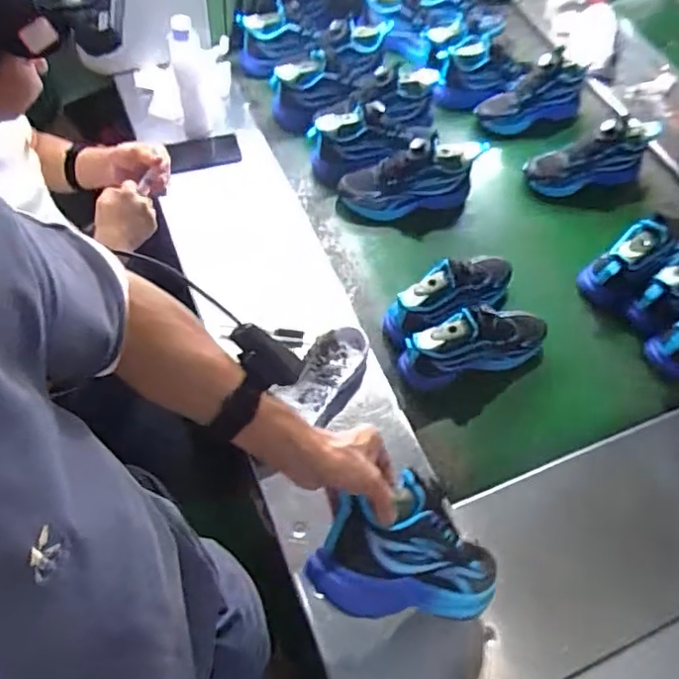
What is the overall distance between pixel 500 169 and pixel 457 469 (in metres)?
0.641

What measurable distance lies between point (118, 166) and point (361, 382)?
53.9cm

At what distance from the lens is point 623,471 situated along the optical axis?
84.0 centimetres

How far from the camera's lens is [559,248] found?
1.102 m

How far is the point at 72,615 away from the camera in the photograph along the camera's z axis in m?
0.287

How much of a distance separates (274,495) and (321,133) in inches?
26.05

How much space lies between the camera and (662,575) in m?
0.763

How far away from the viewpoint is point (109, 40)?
2.176ft

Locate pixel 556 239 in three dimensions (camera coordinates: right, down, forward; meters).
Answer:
(0.417, -0.193, 1.119)

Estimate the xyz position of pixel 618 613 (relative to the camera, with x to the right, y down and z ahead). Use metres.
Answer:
(0.361, 0.355, 0.755)

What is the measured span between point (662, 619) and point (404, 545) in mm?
400

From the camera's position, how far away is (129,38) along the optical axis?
1263 millimetres

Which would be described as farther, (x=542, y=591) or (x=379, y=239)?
(x=379, y=239)

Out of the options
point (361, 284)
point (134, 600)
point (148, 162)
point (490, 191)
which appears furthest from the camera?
point (490, 191)

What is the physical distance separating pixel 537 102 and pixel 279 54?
584mm

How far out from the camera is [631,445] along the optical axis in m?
0.856

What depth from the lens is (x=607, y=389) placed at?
41.17 inches

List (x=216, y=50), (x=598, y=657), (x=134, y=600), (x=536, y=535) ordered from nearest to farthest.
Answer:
1. (x=134, y=600)
2. (x=598, y=657)
3. (x=536, y=535)
4. (x=216, y=50)

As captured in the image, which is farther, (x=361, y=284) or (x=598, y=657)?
(x=361, y=284)

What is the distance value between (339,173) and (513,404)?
0.548 meters

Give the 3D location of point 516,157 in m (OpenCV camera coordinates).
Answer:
(0.366, -0.376, 1.206)

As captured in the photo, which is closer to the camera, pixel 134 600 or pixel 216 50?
pixel 134 600

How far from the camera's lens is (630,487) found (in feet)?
2.713
